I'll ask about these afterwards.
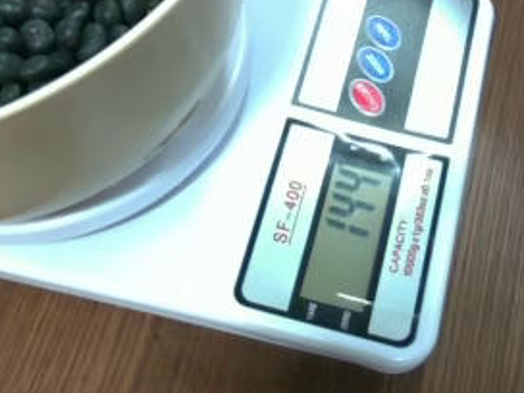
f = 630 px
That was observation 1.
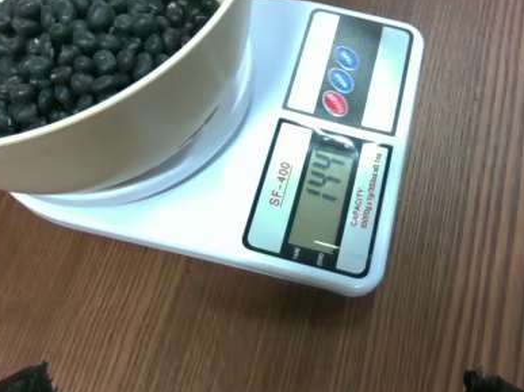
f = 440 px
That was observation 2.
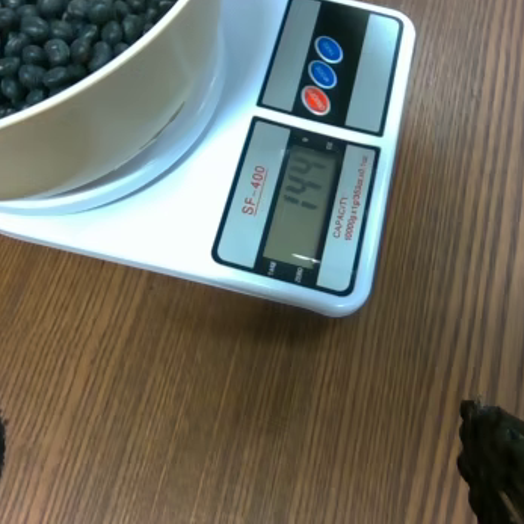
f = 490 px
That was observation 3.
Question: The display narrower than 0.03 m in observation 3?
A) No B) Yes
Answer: B

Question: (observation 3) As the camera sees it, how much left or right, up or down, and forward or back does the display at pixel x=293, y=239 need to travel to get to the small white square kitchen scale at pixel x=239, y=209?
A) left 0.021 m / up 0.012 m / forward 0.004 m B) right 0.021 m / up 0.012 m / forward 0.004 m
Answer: A

